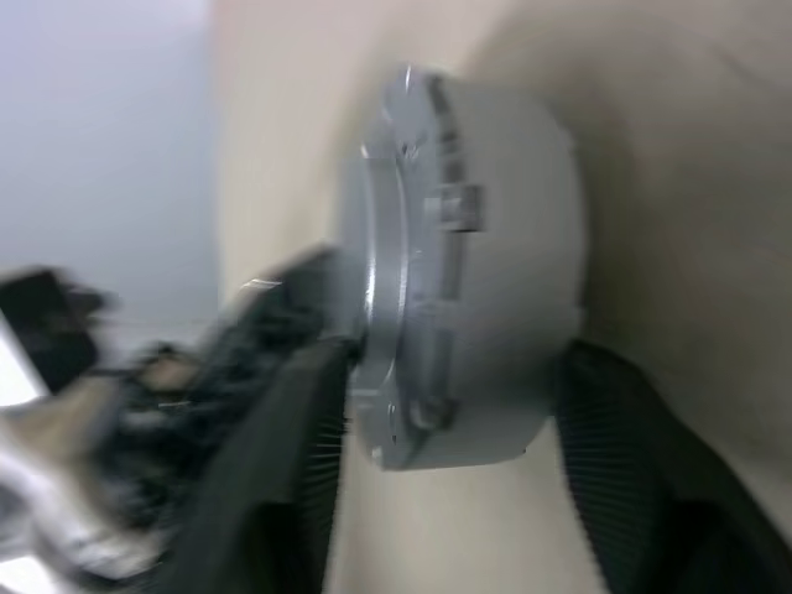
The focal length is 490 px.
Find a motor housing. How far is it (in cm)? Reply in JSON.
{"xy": [507, 248], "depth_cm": 7.8}
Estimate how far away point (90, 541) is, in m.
0.141
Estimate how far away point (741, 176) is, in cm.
7.3
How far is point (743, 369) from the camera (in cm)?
7.3
